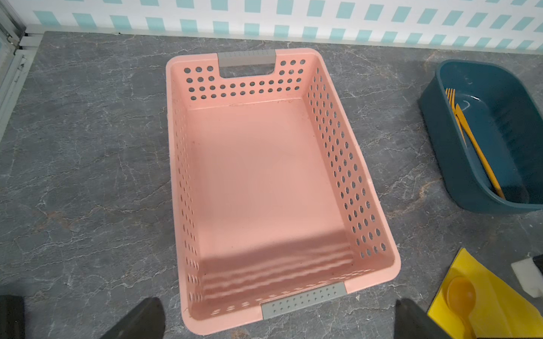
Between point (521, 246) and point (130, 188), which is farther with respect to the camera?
point (521, 246)

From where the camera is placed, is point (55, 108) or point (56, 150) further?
point (55, 108)

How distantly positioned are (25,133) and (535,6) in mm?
948

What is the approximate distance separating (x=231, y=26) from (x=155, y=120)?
24.6cm

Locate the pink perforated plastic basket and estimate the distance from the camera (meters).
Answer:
(341, 148), 0.329 meters

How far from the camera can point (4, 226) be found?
301mm

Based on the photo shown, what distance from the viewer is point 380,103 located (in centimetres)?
44.8

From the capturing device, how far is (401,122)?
0.435 metres

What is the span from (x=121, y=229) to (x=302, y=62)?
0.321m

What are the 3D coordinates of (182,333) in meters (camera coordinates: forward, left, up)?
(0.275, 0.096, -0.166)

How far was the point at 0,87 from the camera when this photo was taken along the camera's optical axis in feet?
1.350

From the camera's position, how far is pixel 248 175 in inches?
14.08

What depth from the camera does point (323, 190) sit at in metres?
0.361

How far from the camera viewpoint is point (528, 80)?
0.527 m

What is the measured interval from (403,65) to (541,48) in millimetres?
443

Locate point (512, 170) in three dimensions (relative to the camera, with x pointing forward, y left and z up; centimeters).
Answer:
(41.1, -40.3, -0.2)

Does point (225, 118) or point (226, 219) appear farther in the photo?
point (225, 118)

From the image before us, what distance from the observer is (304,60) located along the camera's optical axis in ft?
1.207
